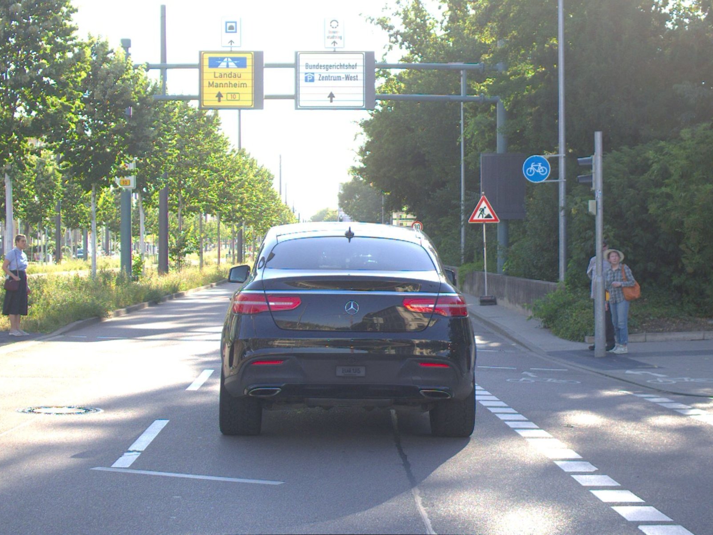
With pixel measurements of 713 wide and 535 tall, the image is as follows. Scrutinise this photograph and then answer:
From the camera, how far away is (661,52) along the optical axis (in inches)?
1345

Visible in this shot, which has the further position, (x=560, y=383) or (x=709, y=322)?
(x=709, y=322)

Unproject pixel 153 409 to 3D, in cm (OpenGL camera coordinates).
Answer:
(-191, -132, -1434)

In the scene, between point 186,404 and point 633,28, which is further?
point 633,28

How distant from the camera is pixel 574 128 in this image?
33576 mm

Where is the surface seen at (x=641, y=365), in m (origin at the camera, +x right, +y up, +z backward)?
(4.10, -1.39, -21.99)

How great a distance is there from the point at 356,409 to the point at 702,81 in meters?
24.7

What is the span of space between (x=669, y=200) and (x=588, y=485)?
19122 millimetres

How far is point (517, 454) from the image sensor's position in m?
11.4

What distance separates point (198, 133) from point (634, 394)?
141ft

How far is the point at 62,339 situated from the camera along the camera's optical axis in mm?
24705

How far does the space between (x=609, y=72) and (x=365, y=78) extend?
1160 centimetres

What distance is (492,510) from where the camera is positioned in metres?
8.91

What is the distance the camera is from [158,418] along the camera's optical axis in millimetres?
13446

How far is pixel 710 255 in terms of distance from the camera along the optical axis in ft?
90.6

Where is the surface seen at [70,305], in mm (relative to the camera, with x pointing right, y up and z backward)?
(-5535, -734, -29521)

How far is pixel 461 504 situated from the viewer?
8.97m

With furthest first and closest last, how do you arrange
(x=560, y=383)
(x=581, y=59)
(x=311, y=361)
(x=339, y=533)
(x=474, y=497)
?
(x=581, y=59), (x=560, y=383), (x=311, y=361), (x=474, y=497), (x=339, y=533)

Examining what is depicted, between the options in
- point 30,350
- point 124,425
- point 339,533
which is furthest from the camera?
point 30,350

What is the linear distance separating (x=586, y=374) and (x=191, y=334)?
29.2 feet

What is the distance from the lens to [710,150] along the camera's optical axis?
28813 millimetres

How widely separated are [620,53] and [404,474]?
25.7 m

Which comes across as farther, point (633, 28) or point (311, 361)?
point (633, 28)
